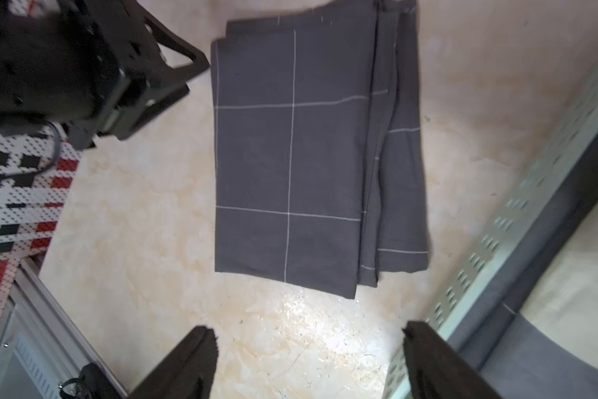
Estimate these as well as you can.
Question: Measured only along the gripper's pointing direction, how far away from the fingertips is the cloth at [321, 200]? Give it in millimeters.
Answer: 151 millimeters

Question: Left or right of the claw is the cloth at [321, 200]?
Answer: right

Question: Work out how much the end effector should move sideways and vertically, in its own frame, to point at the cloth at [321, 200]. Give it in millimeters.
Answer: right 14 millimeters; down 25 millimeters

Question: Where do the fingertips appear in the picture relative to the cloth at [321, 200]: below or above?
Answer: below

